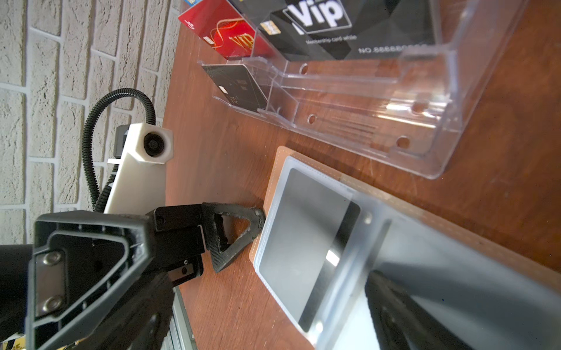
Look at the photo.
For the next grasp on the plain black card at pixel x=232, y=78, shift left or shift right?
left
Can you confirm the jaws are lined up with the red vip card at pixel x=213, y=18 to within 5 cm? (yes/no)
No.
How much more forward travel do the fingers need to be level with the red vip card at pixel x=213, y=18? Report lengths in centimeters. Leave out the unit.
11.0
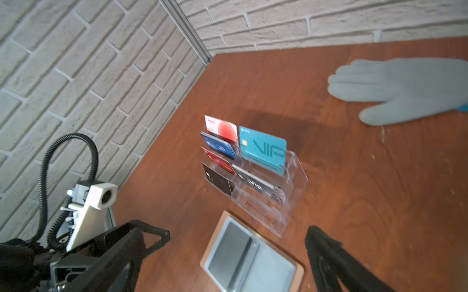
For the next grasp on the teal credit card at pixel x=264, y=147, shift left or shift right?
right
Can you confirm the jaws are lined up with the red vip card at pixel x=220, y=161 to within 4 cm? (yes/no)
No.
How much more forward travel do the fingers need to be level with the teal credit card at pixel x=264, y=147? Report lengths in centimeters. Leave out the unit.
16.1
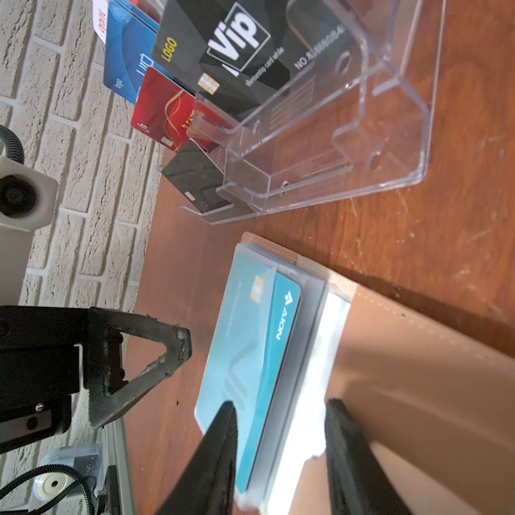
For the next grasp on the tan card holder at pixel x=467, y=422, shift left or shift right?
right
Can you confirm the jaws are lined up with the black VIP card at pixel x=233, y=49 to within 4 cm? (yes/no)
No.
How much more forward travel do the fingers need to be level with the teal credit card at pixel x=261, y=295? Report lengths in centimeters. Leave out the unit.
4.6
